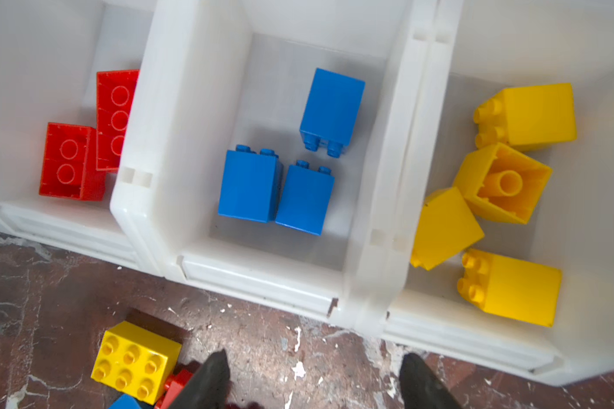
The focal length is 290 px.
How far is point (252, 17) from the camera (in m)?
0.197
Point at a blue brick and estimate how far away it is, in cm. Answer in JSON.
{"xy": [308, 186], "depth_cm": 19.3}
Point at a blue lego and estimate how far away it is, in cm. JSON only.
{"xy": [328, 123], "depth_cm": 17.9}
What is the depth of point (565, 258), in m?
0.169
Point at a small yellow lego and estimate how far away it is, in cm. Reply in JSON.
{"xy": [513, 287], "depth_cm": 16.8}
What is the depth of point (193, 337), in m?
0.216
